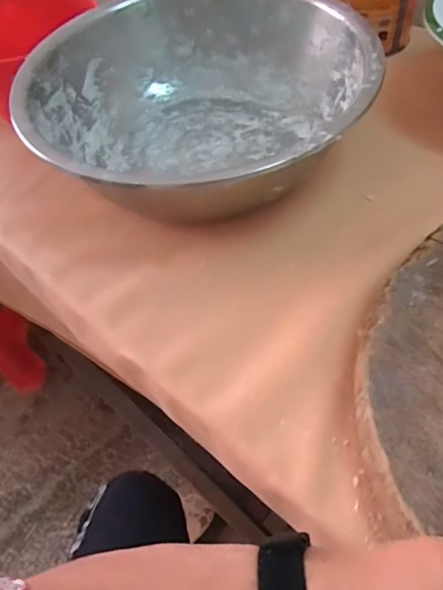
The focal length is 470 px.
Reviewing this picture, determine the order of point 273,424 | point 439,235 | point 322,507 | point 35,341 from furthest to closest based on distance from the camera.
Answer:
1. point 35,341
2. point 439,235
3. point 273,424
4. point 322,507

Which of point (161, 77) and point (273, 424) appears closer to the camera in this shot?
point (273, 424)

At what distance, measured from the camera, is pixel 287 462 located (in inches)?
12.70

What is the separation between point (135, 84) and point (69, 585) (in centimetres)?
52.8

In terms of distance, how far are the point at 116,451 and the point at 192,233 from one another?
2.503 feet

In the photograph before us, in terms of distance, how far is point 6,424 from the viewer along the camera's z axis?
1127 millimetres

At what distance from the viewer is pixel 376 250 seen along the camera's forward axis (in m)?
0.417

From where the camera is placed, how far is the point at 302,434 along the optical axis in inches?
13.00

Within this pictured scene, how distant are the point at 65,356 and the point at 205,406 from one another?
0.869m

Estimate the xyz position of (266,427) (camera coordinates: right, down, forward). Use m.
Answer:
(0.032, 0.094, 0.336)

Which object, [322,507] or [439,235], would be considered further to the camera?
[439,235]

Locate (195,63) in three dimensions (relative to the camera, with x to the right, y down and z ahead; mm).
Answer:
(-32, -292, 588)

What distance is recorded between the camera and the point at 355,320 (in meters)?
0.378

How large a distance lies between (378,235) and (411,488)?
0.756ft

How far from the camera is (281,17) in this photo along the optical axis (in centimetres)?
54.3

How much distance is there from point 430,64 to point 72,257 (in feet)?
1.647

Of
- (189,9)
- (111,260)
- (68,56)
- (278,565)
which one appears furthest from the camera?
(189,9)

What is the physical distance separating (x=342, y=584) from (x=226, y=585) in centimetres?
5.0

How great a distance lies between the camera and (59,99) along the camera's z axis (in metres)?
0.501

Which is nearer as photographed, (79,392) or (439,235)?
(439,235)

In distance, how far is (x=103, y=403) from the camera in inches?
44.22

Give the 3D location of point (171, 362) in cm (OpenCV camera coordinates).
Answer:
(-4.0, 5.4, 38.1)

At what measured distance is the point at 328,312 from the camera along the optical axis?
1.257 feet
